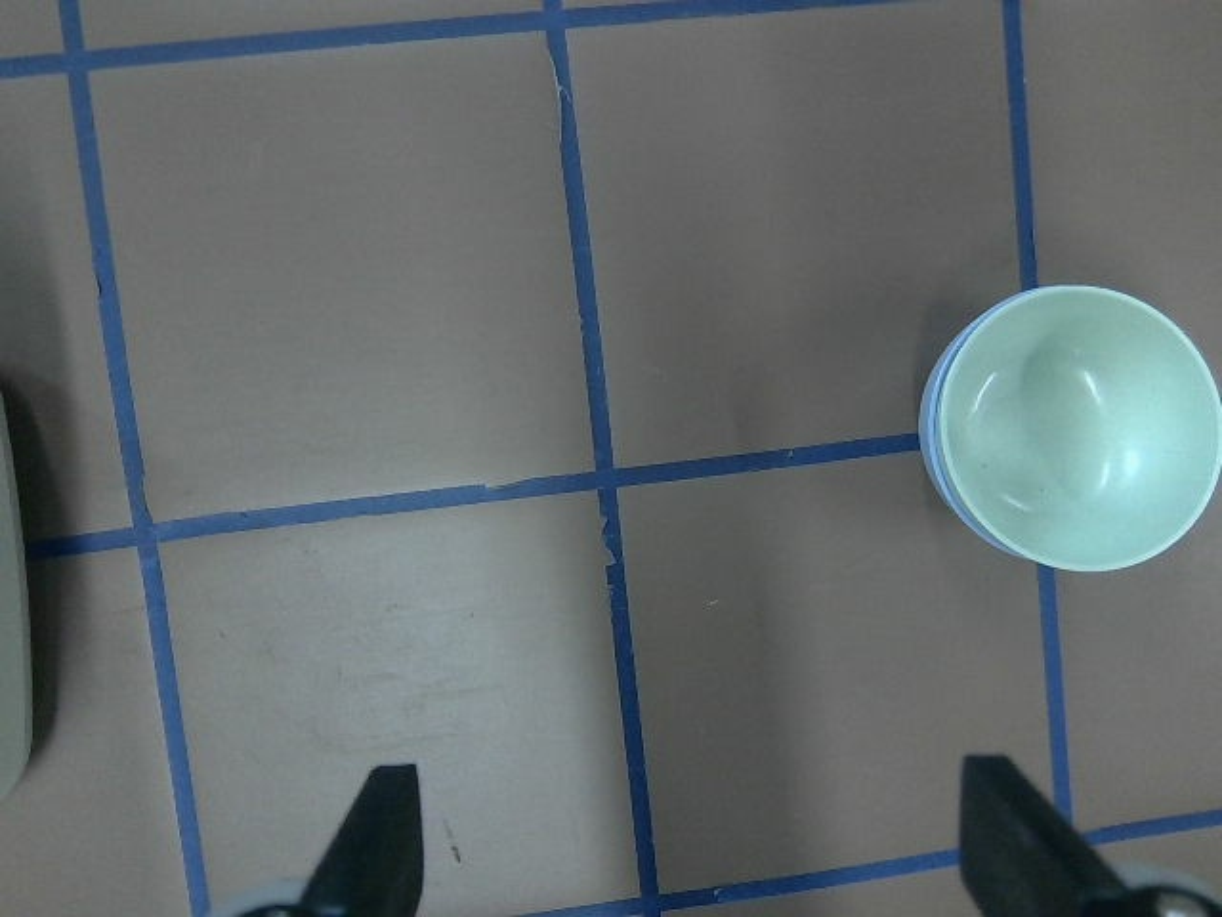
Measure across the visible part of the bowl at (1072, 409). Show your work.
Physical span ≈ 13.4 cm
Edges: (1071, 287), (1071, 568)
Span in pixels = 568 - 287 = 281 px
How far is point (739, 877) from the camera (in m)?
0.49
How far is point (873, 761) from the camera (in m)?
0.49
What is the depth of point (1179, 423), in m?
0.44
